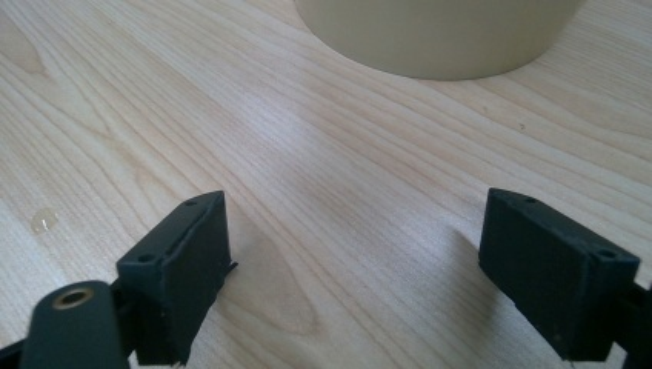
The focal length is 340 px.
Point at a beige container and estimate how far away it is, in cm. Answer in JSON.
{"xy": [437, 37], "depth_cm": 12.3}
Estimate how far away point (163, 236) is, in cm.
6.5
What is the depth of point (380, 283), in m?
0.099
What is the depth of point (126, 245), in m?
0.105
